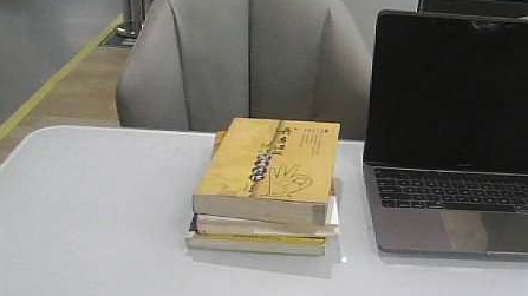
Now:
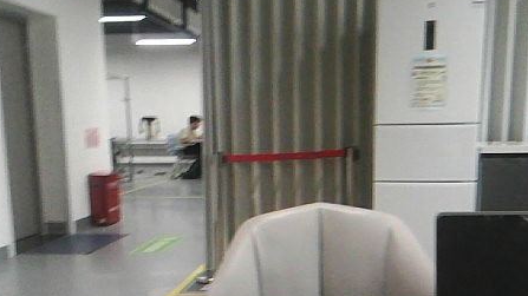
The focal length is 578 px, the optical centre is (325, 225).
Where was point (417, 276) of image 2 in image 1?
[353, 70]
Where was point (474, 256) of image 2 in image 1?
[414, 64]
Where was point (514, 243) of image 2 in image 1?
[458, 52]
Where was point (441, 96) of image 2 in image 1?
out of view
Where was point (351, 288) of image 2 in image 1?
[282, 76]
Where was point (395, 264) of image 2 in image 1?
[330, 54]
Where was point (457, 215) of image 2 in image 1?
[401, 14]
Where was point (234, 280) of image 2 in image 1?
[152, 60]
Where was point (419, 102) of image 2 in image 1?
out of view
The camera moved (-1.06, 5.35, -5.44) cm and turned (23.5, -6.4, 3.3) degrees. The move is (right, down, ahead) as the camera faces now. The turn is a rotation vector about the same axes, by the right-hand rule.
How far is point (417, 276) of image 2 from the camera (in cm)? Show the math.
Match in image 1: (353, 70)
Lens distortion: small
With the camera's turn undone = (353, 70) rotated by (-23.5, 6.4, -3.3) degrees = (416, 308)
Parallax in y = 308 - 276 = 32 px
Pixels from centre = 308 - 225 = 83 px
Depth = (focal length × move down - pixels from centre × move ahead) / parallax = (578 × 5.35 - 83 × (-5.44)) / 32 = (3092.3 - (-451.52)) / 32 = 3543.82 / 32 = 110.7 cm
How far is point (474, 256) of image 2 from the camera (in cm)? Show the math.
Match in image 1: (414, 64)
Lens distortion: small
With the camera's turn undone = (414, 64) rotated by (-23.5, 6.4, -3.3) degrees = (476, 298)
Parallax in y = 298 - 256 = 42 px
Pixels from centre = 298 - 225 = 73 px
Depth = (focal length × move down - pixels from centre × move ahead) / parallax = (578 × 5.35 - 73 × (-5.44)) / 42 = (3092.3 - (-397.12)) / 42 = 3489.42 / 42 = 83.1 cm
